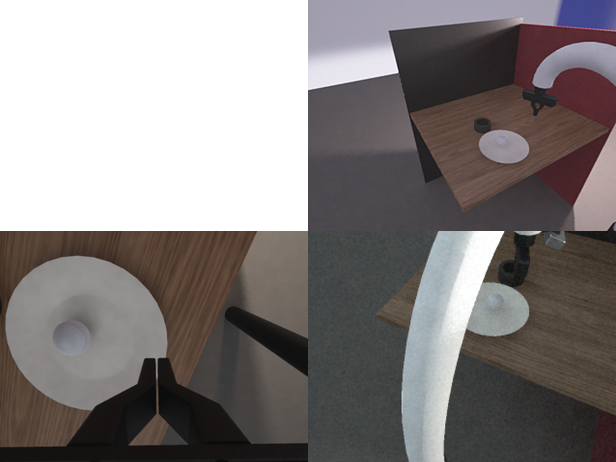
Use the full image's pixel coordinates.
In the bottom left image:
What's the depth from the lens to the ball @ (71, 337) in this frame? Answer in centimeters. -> It's about 30.9 cm away.
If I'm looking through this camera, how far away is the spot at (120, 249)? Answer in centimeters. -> That's 32.1 cm.
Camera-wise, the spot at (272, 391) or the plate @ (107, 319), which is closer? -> Closer: the plate @ (107, 319)
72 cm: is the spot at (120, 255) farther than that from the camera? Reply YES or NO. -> NO
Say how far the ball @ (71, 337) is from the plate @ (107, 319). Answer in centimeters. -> 7.1 cm
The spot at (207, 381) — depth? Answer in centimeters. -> Roughly 133.5 cm from the viewpoint.
